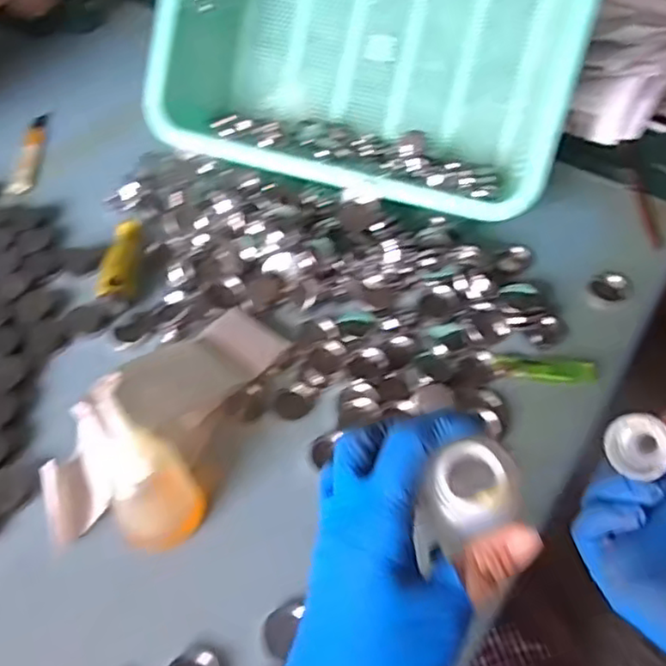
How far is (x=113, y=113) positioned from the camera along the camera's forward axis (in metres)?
0.806

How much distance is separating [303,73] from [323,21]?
60 mm

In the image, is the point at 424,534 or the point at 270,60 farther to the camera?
the point at 270,60

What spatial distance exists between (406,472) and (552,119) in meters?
0.433

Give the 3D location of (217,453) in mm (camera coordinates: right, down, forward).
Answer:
(-91, 95, 531)

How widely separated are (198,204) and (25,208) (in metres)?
0.190

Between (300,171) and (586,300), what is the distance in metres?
0.300

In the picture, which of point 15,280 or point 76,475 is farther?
point 15,280

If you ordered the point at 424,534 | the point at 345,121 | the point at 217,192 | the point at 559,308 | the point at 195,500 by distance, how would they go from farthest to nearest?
the point at 345,121 → the point at 217,192 → the point at 559,308 → the point at 195,500 → the point at 424,534

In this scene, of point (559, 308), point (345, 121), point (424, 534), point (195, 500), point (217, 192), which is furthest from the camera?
point (345, 121)

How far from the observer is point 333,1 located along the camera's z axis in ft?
2.407

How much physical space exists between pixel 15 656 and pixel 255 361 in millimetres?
260

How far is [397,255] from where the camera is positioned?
0.623m

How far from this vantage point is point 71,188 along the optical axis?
0.723m

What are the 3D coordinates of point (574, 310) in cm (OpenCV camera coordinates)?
(22.0, -2.1, 60.7)

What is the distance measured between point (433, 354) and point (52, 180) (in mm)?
464

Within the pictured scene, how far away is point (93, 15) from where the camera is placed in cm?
92.3

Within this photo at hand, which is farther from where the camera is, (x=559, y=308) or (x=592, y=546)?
(x=559, y=308)

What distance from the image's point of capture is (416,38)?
0.707m

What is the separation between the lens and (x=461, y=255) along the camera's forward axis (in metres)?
0.616

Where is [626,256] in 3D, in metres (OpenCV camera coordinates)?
(0.285, -0.075, 0.644)

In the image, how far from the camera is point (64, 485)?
0.492 meters

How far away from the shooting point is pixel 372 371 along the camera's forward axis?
560 millimetres
